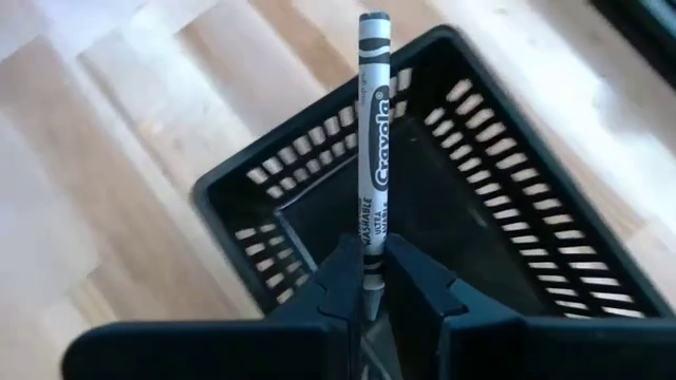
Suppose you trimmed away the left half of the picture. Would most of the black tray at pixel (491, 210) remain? Yes
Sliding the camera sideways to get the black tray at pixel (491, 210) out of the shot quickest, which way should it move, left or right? Left
